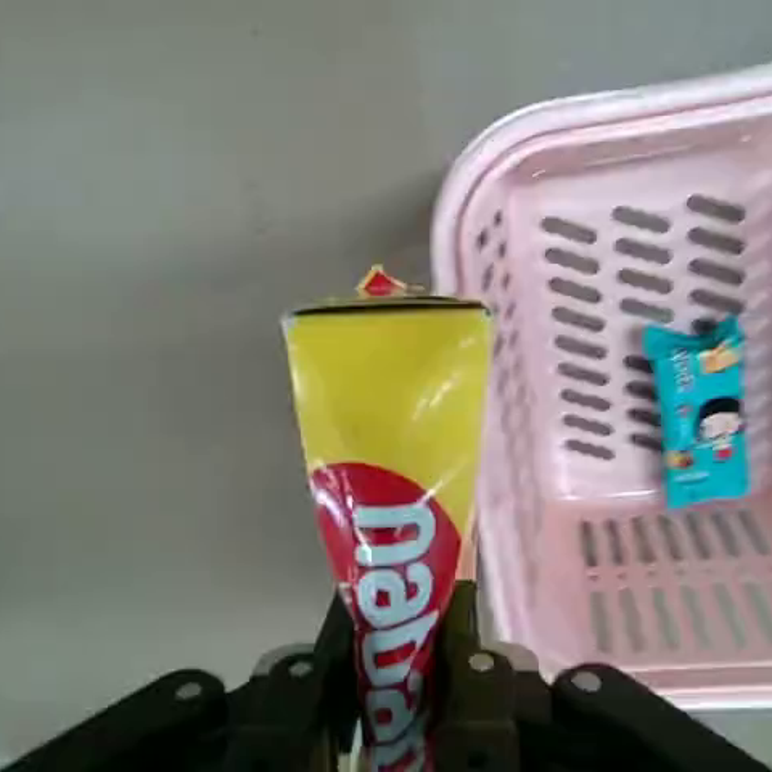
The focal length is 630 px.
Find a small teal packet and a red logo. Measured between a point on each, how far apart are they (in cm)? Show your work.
Small teal packet: pixel (697, 369), depth ≈ 35.1 cm
Red logo: pixel (390, 537), depth ≈ 11.1 cm
Difference across the image ≈ 15.7 cm
Depth difference = 35.1 − 11.1 = 24.0 cm
Distance = √(difference across the image² + depth difference²) = √(15.7² + 24.0²) = 28.7 cm
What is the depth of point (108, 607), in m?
0.523
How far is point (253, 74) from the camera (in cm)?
35.3
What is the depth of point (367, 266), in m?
0.388
